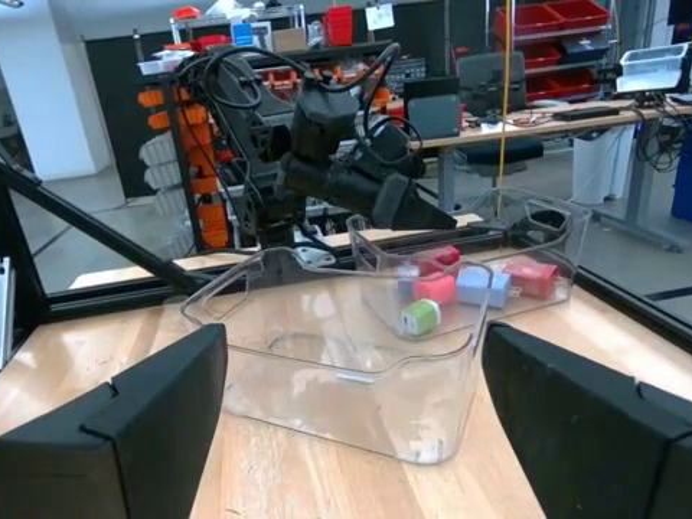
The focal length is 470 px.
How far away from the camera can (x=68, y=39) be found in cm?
430.8

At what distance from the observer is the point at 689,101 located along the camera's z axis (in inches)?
96.61

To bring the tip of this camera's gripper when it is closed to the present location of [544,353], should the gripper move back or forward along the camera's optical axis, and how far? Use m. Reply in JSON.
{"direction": "back", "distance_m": 0.022}

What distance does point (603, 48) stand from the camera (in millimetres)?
4829

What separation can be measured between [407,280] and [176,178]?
2305 mm

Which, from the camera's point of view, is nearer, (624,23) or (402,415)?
(402,415)

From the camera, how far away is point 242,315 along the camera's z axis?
60.5 cm

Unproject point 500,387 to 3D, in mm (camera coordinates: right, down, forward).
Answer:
(32, 26, 98)

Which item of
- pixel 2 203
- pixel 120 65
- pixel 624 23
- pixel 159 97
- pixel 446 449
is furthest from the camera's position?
pixel 624 23

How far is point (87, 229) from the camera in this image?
1.961 feet

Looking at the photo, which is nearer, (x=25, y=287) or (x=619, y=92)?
(x=25, y=287)

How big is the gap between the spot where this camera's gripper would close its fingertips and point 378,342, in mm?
418

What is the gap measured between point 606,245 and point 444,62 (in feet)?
8.959

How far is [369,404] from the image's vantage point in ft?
1.396

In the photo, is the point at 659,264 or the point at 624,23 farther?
the point at 624,23

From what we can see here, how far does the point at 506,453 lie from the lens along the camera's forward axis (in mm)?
362

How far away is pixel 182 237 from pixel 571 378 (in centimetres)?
281.3

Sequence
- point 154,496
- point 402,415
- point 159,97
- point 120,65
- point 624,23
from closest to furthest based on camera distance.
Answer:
point 154,496 < point 402,415 < point 159,97 < point 120,65 < point 624,23

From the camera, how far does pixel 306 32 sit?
7.311 feet

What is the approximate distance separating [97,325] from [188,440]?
0.622 meters

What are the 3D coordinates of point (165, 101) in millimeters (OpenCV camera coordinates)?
(-920, -800, 2282)

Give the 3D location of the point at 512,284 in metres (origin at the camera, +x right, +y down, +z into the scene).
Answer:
(0.203, 0.031, 0.591)

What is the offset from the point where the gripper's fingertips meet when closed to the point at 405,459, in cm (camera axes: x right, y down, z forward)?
(4.4, 13.5, 25.3)

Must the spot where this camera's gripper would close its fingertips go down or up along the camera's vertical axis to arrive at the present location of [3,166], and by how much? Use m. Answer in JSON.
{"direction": "up", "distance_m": 0.136}

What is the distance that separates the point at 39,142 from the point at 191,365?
18.358 ft

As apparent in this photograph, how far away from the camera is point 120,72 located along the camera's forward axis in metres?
3.581

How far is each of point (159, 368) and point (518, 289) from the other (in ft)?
1.855
